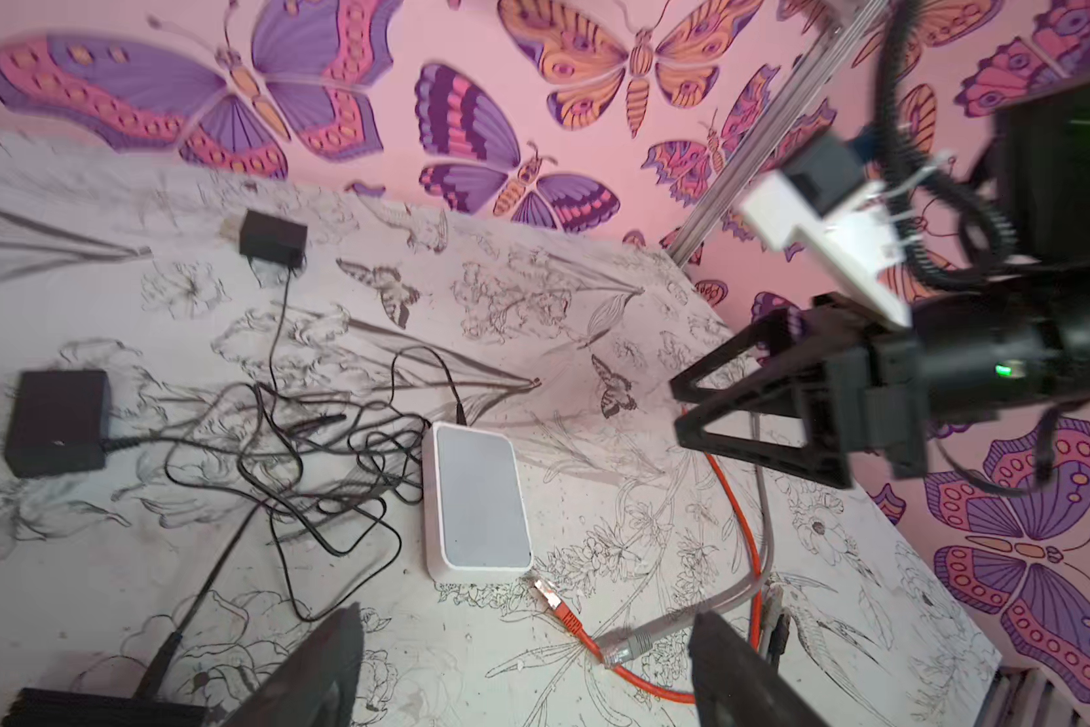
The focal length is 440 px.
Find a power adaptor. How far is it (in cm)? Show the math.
Position in the image: (58, 427)
Edges: (56, 370), (56, 474)
Size in the image = 474 - 370 = 104 px
Actual size ≈ 5.3 cm
Depth = focal length · actual size / size in the image = 440 · 5.3 / 104 = 22.4 cm
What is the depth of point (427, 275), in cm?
48.2
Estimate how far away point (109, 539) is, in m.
0.229
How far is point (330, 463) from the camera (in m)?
0.306
